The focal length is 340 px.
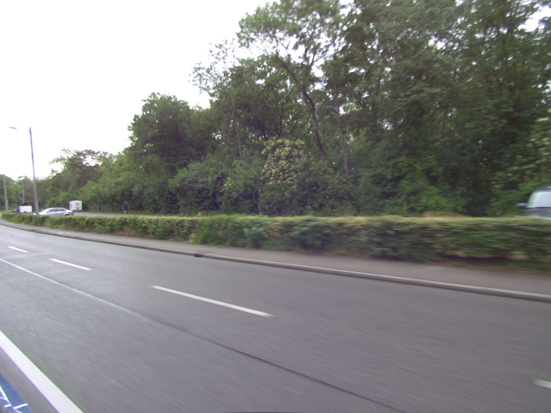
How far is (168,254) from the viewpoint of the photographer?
458 inches

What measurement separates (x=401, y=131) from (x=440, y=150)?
266cm

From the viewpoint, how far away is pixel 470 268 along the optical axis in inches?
285

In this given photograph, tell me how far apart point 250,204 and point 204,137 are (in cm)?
2236

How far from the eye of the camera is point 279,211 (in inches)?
1079

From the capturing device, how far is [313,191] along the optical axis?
992 inches

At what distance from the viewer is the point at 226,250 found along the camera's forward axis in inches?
449

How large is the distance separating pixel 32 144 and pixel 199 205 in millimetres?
16551

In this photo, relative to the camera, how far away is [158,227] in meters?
15.5

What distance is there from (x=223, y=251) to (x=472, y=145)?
2175 cm

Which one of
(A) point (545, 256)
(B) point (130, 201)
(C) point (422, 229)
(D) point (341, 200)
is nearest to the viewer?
(A) point (545, 256)

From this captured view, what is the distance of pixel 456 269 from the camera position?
23.4ft

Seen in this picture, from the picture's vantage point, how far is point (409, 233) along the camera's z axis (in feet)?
26.9

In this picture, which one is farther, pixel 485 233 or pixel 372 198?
pixel 372 198

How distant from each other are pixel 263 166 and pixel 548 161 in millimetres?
19977

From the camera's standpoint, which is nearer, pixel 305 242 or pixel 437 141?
pixel 305 242

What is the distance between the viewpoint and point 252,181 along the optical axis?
28766 millimetres

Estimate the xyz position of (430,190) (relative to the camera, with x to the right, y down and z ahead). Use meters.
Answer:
(9.28, -0.94, 20.84)

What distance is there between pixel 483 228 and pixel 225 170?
2808 cm

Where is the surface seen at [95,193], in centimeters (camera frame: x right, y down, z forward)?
(-3678, -251, 6913)

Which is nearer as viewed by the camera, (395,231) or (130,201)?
(395,231)

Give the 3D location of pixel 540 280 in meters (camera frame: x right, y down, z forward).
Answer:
(4.62, 1.26, 6.15)

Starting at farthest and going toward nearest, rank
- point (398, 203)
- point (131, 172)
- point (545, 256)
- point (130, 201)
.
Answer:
1. point (131, 172)
2. point (130, 201)
3. point (398, 203)
4. point (545, 256)
